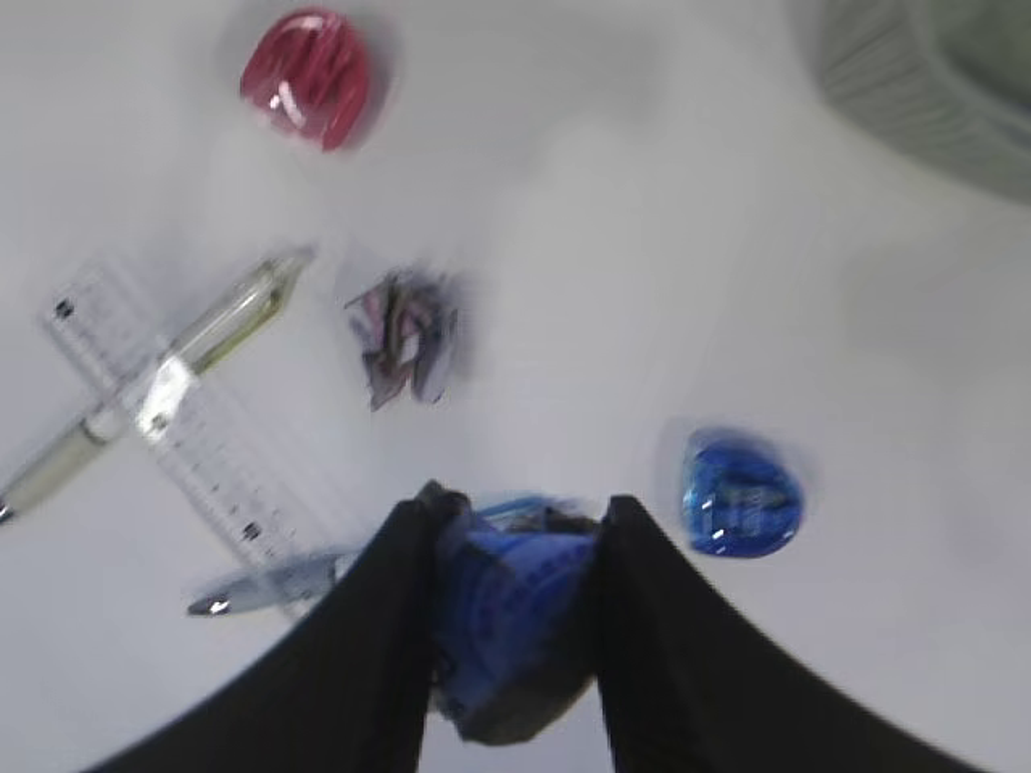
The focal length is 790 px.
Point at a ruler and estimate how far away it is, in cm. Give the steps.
Position in the image: (198, 438)
Opposite edges: (66, 284), (297, 561)
Span in the image = sqrt((297 - 66)**2 + (561 - 284)**2) = 361 px
Physical span ~ 13.0 cm
Depth = focal length * physical span / span in the image = 790 * 13.0 / 361 = 28.4 cm
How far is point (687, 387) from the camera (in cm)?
29.8
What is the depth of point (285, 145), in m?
0.28
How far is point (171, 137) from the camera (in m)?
0.28
